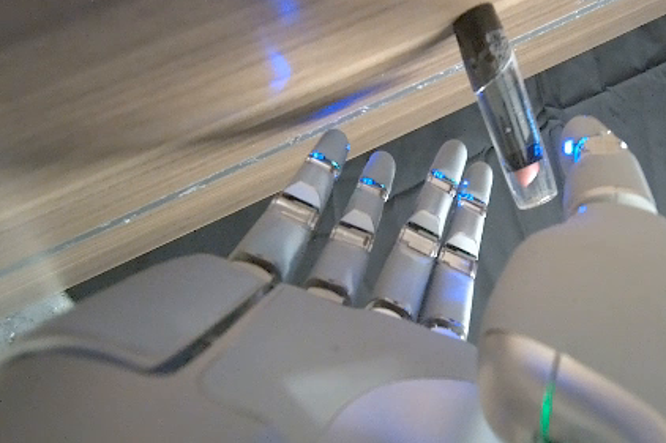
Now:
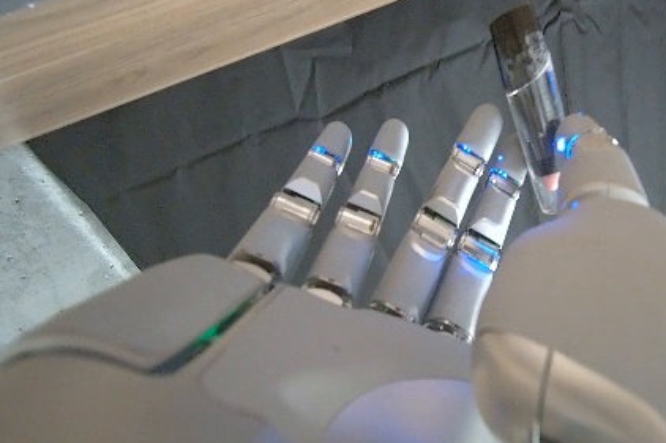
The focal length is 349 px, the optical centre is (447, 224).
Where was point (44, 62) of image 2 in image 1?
[116, 245]
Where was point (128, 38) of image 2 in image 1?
[189, 214]
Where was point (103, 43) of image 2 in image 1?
[168, 222]
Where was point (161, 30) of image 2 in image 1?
[217, 203]
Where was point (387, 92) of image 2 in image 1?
[399, 203]
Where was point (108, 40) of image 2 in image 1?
[172, 220]
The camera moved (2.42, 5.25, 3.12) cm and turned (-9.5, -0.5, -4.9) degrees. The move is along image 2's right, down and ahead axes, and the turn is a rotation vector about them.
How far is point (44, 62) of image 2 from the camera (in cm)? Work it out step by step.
In image 1: (116, 245)
Lens distortion: small, but non-square pixels can throw off triangulation
Depth ≈ 24.8 cm
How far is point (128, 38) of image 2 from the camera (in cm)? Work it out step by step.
In image 1: (189, 214)
Lens distortion: small, but non-square pixels can throw off triangulation
Depth ≈ 26.0 cm
